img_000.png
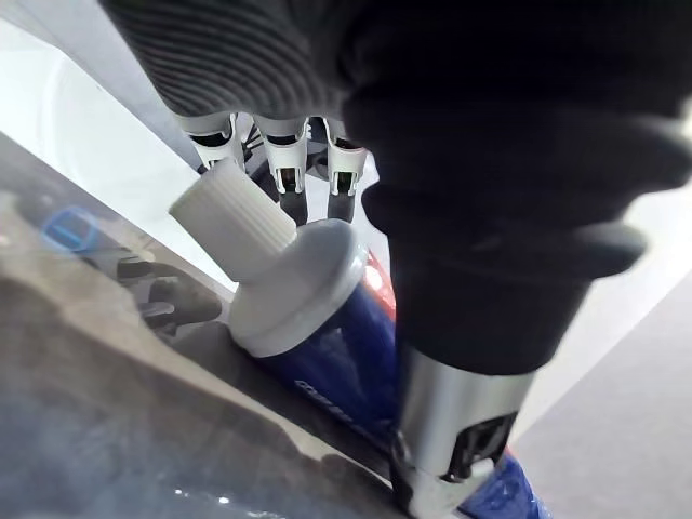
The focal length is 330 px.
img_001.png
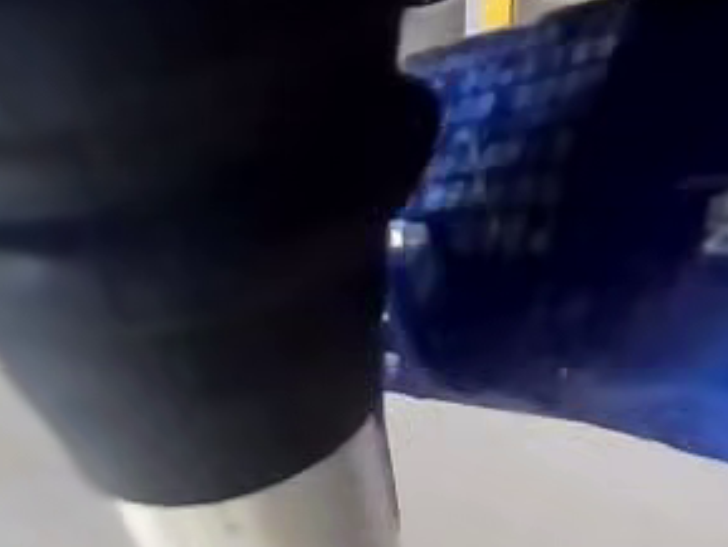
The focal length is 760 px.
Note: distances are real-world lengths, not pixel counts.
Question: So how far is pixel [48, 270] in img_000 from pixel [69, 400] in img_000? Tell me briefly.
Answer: That's roughly 36 millimeters.

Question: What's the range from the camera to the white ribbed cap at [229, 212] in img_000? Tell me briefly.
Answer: It's 109 millimeters away.

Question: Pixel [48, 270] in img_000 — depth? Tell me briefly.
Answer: Approximately 84 millimeters.

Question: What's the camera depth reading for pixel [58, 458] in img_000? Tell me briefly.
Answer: Looks like 61 millimeters.

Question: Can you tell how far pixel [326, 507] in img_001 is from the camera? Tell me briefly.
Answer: Its depth is about 71 millimeters.

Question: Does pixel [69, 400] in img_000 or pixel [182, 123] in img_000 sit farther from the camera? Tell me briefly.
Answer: That's pixel [182, 123] in img_000.

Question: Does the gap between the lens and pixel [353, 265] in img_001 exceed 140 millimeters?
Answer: no

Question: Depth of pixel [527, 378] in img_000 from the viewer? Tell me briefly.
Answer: Maybe 79 millimeters.

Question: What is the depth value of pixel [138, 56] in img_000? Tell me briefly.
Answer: 77 millimeters or so.

